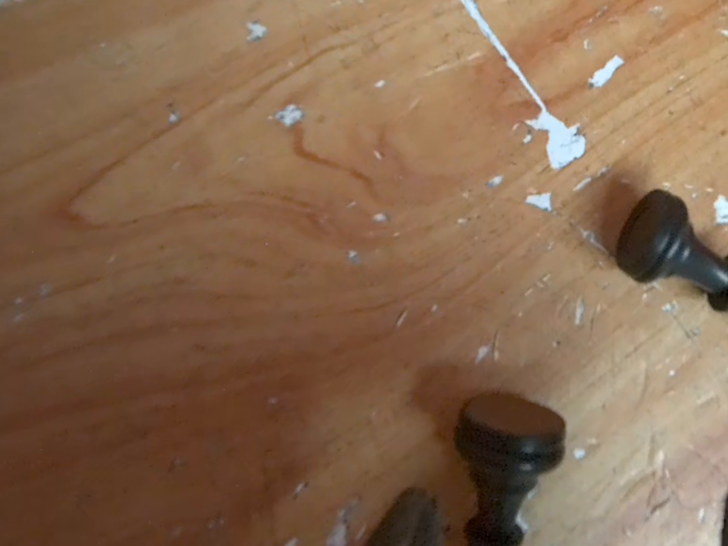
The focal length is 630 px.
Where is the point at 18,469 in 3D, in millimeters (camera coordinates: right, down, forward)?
(-53, 28, 135)

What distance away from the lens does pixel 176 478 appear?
134 mm

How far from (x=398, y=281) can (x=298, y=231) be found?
2.2 centimetres

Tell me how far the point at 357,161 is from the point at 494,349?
46mm

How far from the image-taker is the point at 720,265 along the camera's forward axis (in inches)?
4.82

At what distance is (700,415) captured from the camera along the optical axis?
131 mm

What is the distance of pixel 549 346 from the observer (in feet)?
0.437

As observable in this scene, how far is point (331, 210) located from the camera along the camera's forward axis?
13.7 centimetres

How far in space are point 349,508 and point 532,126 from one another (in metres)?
0.079

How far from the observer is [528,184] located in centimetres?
13.6

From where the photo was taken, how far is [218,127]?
0.454 ft

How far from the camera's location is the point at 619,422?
0.132 m

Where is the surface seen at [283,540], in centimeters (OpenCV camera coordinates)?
(-1.1, 4.3, 13.3)

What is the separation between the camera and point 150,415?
135 millimetres

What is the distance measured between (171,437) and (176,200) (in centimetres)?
4.0

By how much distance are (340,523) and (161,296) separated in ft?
0.167

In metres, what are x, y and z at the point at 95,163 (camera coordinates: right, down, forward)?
(-0.047, -0.021, 0.138)

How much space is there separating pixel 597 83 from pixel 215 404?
3.89 inches
